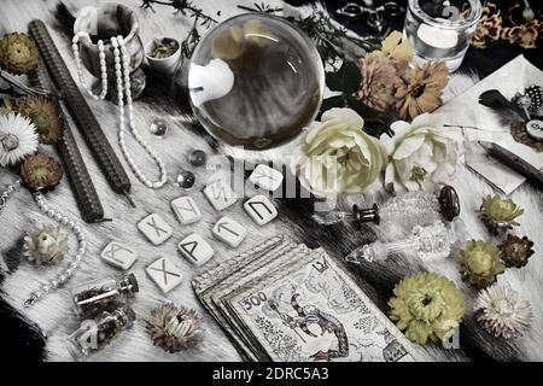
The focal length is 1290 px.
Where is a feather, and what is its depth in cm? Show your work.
Pixel: (501, 107)
Edge pixels: (483, 93), (523, 121)
Span in pixels = √((523 − 483)² + (121 − 93)²) = 49 px
Physical span ≈ 3.7 cm
Depth = focal length × physical span ÷ span in pixels = 1290 × 3.7 ÷ 49 = 97.4 cm
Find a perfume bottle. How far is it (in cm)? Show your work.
Pixel: (387, 211)
Edge pixels: (313, 218), (439, 205)
Span in pixels = √((439 − 313)² + (218 − 205)²) = 127 px
Physical span ≈ 9.1 cm
Depth = focal length × physical span ÷ span in pixels = 1290 × 9.1 ÷ 127 = 92.4 cm
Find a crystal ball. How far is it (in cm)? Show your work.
Pixel: (256, 81)
Edge pixels: (191, 99), (321, 63)
Span in pixels = √((321 − 191)² + (99 − 63)²) = 135 px
Physical span ≈ 9.0 cm
Depth = focal length × physical span ÷ span in pixels = 1290 × 9.0 ÷ 135 = 86.0 cm
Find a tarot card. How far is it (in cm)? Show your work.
Pixel: (319, 319)
Edge pixels: (232, 297), (422, 357)
Span in pixels = √((422 − 232)² + (357 − 297)²) = 199 px
Physical span ≈ 13.5 cm
Depth = focal length × physical span ÷ span in pixels = 1290 × 13.5 ÷ 199 = 87.5 cm
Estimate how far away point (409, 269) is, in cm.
90.6
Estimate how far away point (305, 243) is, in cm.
91.3
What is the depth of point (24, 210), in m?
0.912
